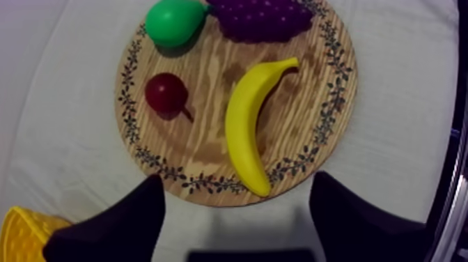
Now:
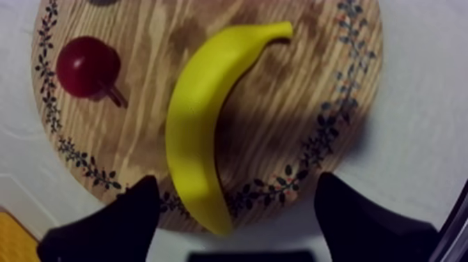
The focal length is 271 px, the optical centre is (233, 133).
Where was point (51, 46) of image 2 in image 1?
[133, 83]
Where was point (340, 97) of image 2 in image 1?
[333, 98]
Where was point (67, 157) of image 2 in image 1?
[142, 160]
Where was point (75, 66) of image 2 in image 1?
[160, 90]
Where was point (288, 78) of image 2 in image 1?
[299, 92]
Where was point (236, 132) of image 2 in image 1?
[269, 129]
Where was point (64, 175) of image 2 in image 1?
[136, 178]
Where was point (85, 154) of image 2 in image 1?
[158, 156]
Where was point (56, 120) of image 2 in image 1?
[135, 135]
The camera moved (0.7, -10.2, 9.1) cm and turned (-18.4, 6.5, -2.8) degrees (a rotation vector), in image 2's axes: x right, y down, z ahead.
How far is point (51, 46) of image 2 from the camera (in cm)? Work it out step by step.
Match in image 1: (133, 83)
Lens distortion: too large to triangulate
Estimated depth ~ 21.9 cm
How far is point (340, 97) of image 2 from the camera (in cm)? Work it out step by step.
Match in image 1: (333, 98)
Lens distortion: too large to triangulate
Estimated depth ~ 18.9 cm
